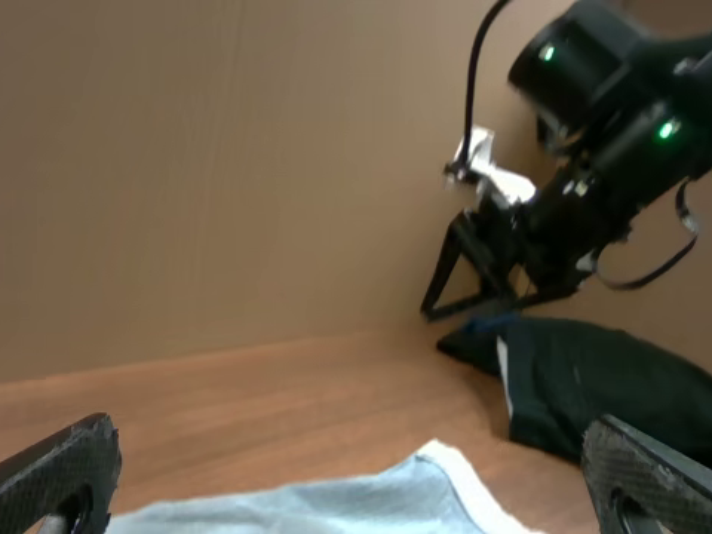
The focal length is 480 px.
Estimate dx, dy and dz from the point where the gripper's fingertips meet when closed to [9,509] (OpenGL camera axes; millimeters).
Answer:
(-48, 0, 29)

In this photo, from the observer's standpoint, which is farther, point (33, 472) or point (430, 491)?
point (430, 491)

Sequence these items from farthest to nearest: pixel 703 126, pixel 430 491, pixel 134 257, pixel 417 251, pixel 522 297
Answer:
pixel 417 251
pixel 134 257
pixel 430 491
pixel 522 297
pixel 703 126

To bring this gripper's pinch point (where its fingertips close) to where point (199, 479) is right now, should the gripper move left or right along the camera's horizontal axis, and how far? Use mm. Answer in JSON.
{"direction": "left", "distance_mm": 146}

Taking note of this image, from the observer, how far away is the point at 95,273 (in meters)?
0.573

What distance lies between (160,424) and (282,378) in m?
0.177

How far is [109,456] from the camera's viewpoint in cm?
9.3

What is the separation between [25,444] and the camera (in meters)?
0.458

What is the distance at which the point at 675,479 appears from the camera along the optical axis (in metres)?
0.069

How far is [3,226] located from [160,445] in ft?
0.934

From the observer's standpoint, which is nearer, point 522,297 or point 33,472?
point 33,472

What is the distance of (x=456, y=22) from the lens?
2.507ft

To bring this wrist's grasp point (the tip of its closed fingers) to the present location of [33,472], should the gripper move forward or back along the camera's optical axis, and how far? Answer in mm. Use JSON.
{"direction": "back", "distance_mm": 24}

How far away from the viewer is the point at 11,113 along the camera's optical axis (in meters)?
0.478

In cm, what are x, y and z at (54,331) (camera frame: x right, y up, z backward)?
(-35.6, -7.6, -56.4)

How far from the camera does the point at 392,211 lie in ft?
2.707

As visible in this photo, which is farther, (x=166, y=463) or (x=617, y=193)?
(x=166, y=463)

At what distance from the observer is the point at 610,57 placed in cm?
29.0

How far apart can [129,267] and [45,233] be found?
0.325 feet

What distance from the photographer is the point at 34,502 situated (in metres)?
0.071

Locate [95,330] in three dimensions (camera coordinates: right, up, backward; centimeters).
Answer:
(-32.1, -7.8, -59.1)

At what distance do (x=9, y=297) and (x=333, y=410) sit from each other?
38.8 cm

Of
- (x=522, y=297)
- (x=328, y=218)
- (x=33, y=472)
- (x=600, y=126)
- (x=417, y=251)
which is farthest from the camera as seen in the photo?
(x=417, y=251)

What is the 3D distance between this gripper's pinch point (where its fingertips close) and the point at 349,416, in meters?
0.521

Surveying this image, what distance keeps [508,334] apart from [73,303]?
0.590 m

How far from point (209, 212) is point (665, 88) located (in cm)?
51.7

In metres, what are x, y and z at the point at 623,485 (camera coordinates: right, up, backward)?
(0.046, -0.038, -0.082)
